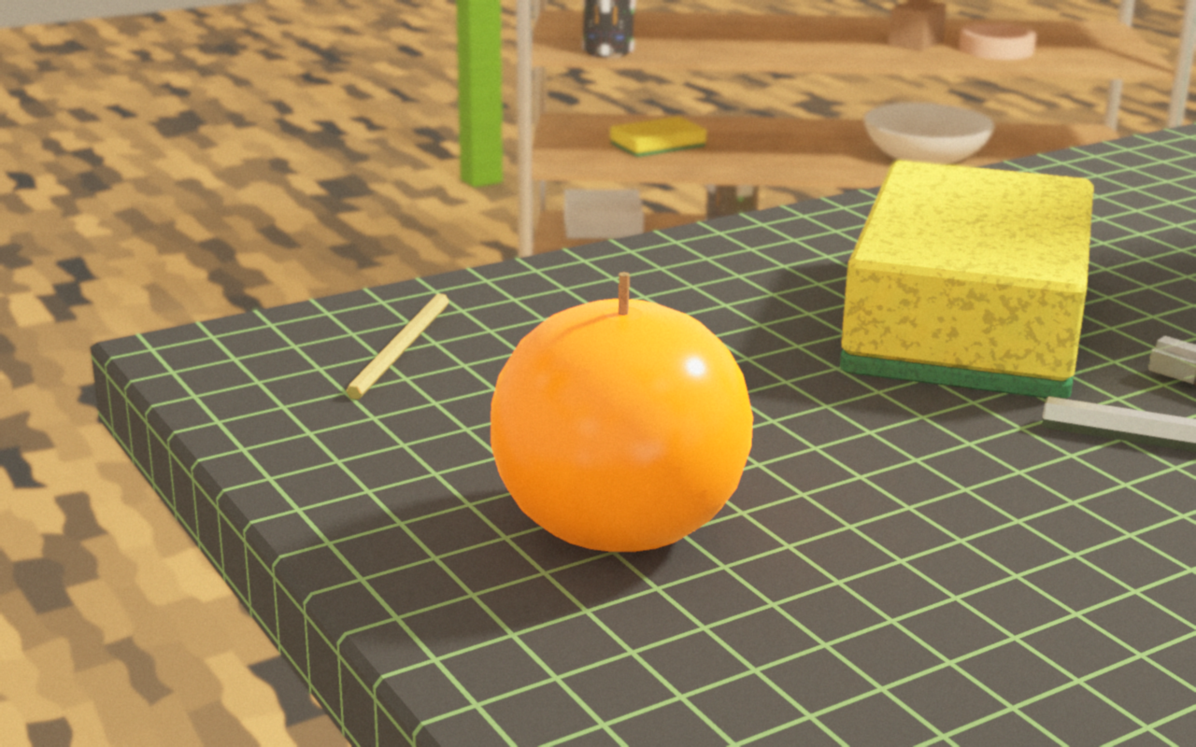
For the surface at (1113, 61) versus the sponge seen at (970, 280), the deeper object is the surface at (1113, 61).
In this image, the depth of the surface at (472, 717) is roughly 36.1 cm.
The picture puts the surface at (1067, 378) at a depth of 50.9 cm.
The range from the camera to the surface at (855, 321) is 51.6 cm.
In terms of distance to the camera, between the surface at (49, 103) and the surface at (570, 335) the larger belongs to the surface at (49, 103).
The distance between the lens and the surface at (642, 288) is 58.7 cm.
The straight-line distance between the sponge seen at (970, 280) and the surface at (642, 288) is 12.8 cm.
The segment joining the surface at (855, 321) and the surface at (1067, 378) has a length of 6.5 cm.
